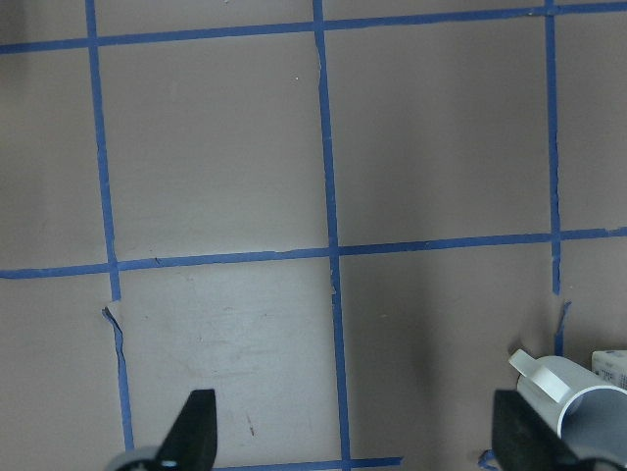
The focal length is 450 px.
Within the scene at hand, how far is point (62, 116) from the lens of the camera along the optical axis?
48.4 centimetres

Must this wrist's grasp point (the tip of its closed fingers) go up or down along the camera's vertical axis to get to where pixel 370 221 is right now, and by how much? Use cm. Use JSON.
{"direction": "up", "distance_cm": 7.3}

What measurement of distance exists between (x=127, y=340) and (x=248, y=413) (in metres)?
0.156

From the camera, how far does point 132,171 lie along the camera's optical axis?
48.8cm

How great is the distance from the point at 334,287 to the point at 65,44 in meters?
0.386

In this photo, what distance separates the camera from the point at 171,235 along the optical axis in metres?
0.492

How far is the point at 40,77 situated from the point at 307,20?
0.290 m

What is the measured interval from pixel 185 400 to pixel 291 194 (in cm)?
25.8

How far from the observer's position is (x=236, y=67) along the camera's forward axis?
48.0 centimetres

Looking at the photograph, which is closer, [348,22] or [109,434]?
[348,22]

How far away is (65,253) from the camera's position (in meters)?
0.494

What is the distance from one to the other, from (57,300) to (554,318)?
1.796 ft

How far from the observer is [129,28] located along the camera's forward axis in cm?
47.8

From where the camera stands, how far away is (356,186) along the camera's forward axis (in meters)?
0.488

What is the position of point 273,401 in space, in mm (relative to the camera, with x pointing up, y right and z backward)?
(-186, -49, -504)

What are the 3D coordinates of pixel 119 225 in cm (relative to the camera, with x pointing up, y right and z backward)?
(1.0, -21.6, -49.2)

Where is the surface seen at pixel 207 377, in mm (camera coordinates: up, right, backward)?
(-158, -123, -503)

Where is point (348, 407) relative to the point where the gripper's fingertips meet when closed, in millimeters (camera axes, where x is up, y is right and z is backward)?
(-134, 22, -344)

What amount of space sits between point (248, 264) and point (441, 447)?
298mm

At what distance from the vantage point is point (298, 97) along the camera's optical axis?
1.581 feet

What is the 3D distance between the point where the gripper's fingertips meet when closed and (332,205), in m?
0.341

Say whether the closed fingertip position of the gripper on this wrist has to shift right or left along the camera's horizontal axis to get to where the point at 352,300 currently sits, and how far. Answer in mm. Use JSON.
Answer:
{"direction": "right", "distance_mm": 26}

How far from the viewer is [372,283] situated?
1.624 ft
